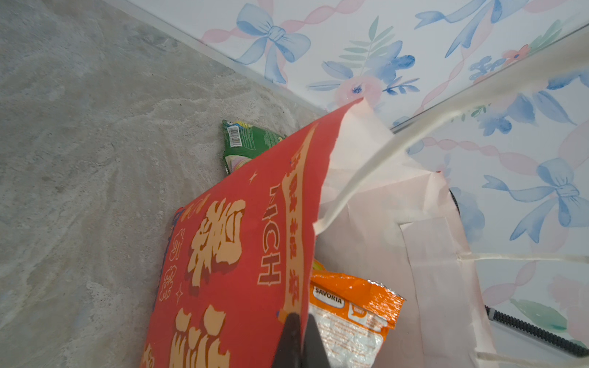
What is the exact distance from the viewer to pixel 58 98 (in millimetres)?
269

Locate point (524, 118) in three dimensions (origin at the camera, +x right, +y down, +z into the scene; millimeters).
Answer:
(562, -150, 575)

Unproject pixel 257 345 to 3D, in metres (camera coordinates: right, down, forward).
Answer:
(-0.013, 0.054, 0.087)

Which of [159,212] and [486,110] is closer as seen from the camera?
[159,212]

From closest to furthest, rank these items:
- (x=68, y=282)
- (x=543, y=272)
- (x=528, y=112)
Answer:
(x=68, y=282) < (x=543, y=272) < (x=528, y=112)

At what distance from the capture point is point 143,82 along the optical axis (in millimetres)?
336

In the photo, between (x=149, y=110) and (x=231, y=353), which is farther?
(x=149, y=110)

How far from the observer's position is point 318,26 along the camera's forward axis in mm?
451

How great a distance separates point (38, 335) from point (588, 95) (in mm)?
938

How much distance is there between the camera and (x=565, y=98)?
0.528 metres

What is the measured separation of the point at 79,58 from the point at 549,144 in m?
0.863

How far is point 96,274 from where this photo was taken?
24.7 centimetres

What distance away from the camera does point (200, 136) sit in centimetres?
37.1

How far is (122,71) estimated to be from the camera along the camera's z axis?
0.322 m

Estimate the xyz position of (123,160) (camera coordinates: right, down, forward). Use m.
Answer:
(-0.197, -0.026, 0.291)

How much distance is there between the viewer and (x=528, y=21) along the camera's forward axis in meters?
0.485

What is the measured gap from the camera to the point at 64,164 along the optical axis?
0.256 m

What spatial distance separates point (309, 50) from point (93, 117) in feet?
1.242

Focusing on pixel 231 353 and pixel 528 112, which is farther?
pixel 528 112

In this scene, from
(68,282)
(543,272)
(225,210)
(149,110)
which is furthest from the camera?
(543,272)

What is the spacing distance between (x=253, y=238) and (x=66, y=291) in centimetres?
22.9

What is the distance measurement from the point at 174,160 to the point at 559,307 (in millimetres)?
772

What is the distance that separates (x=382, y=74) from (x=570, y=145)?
429 mm
